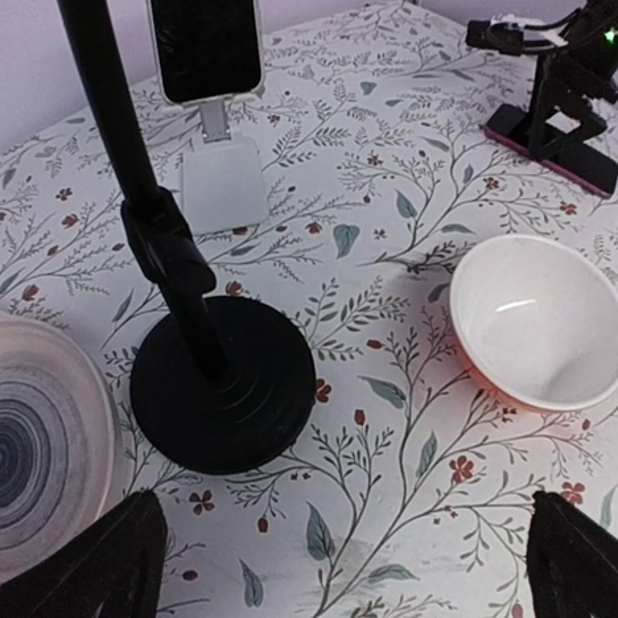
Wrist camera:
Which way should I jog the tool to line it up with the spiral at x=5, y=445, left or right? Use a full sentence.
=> In the photo, the spiral at x=5, y=445 is found to the left of the gripper.
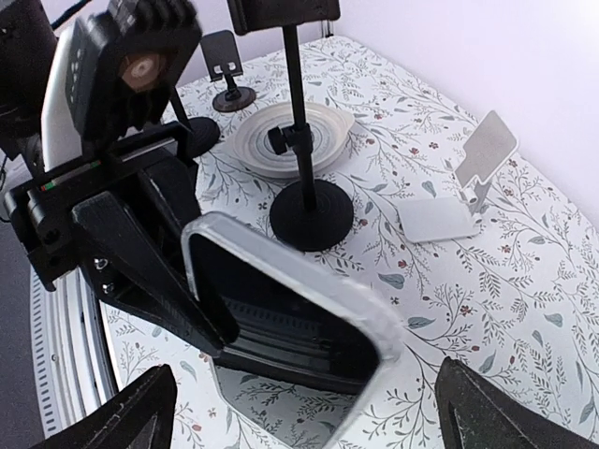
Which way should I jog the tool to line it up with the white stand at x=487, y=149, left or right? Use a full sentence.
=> In the photo, the white stand at x=487, y=149 is found to the right of the gripper.
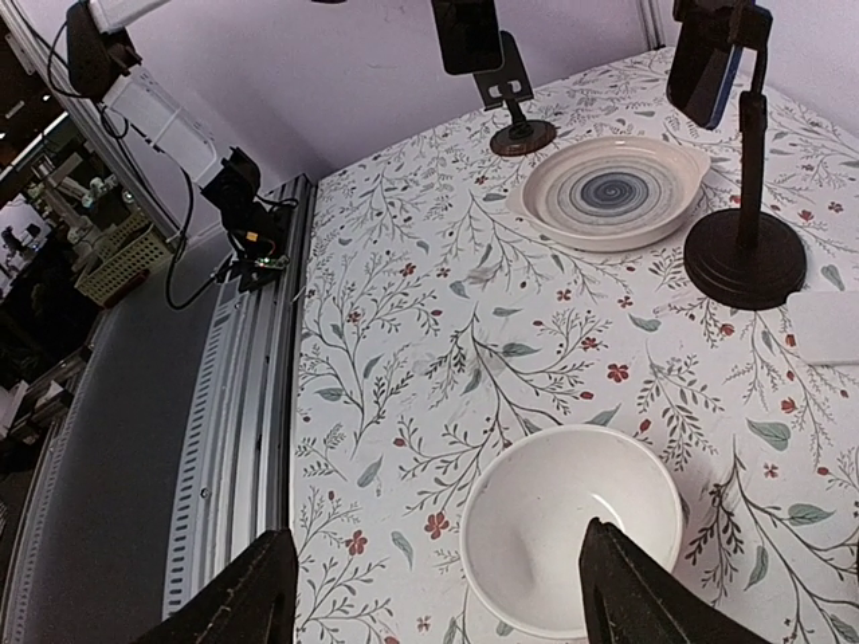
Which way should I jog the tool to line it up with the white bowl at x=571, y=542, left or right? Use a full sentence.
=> In the photo, the white bowl at x=571, y=542 is found to the right of the gripper.
